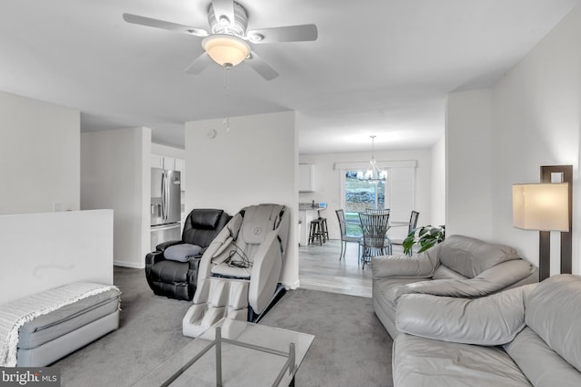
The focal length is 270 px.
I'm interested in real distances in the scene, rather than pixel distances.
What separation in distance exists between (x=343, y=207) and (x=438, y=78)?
198 inches

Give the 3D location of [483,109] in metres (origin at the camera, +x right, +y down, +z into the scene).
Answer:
(2.05, -0.90, 2.83)

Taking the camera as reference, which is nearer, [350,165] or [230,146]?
[230,146]

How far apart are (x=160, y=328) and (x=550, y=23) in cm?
390

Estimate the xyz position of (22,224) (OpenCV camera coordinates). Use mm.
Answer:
(-2233, 255, 2207)

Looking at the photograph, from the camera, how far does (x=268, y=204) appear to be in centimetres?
347

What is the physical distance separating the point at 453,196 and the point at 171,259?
3.34 meters

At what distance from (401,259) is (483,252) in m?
0.70

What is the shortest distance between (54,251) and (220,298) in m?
1.56

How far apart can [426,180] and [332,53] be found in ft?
18.0

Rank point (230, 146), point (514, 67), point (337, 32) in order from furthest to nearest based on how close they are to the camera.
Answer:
point (230, 146) > point (514, 67) > point (337, 32)

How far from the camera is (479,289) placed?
180 cm

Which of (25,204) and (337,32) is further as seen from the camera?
(25,204)

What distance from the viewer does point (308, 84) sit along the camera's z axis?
2.71m

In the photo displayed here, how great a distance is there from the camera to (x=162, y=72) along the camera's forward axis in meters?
2.45

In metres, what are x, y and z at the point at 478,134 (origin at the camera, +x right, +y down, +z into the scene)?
(2.01, -0.63, 2.85)

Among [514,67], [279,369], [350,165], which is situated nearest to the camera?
[279,369]

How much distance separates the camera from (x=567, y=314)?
1.17m

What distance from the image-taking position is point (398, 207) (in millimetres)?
6843

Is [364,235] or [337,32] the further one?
[364,235]

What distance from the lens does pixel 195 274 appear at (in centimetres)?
303

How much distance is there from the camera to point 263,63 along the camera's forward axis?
177 centimetres

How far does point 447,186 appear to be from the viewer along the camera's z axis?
297 centimetres
